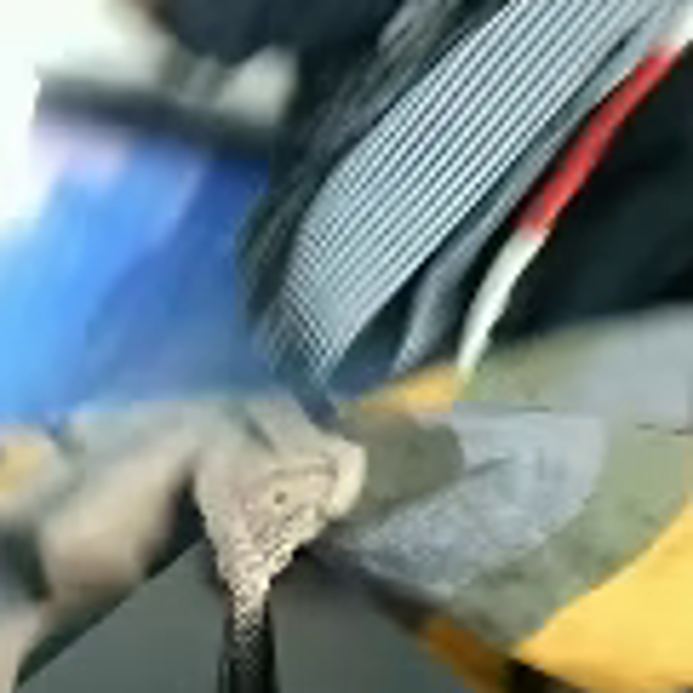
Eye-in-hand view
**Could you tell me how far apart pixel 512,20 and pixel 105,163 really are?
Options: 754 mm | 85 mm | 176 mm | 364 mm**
364 mm

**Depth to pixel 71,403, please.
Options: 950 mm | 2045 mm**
950 mm

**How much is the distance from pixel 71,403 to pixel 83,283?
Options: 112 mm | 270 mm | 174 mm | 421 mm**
112 mm

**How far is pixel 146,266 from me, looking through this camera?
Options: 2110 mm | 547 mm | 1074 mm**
1074 mm

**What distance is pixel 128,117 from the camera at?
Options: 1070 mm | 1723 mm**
1070 mm

